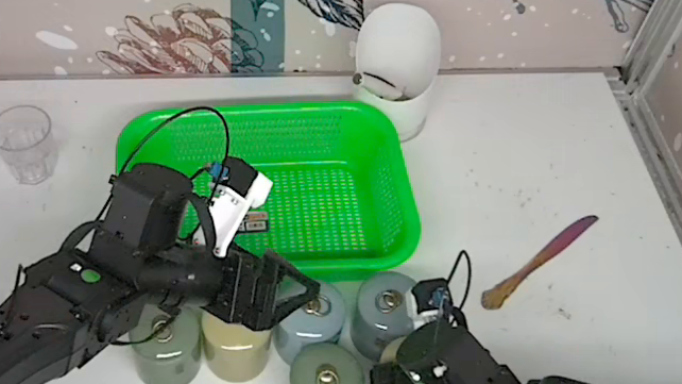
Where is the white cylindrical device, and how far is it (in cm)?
(401, 46), 109.1 cm
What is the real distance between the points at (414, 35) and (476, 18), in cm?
19.4
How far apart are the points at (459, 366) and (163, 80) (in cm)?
74.3
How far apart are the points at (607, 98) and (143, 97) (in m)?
0.73
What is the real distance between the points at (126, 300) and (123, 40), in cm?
67.9
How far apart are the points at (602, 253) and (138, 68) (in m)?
0.74
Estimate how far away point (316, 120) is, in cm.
106.8
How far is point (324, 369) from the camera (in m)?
0.82
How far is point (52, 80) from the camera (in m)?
1.25
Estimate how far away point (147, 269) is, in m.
0.64
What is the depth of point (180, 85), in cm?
125.1
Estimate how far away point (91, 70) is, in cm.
126.2
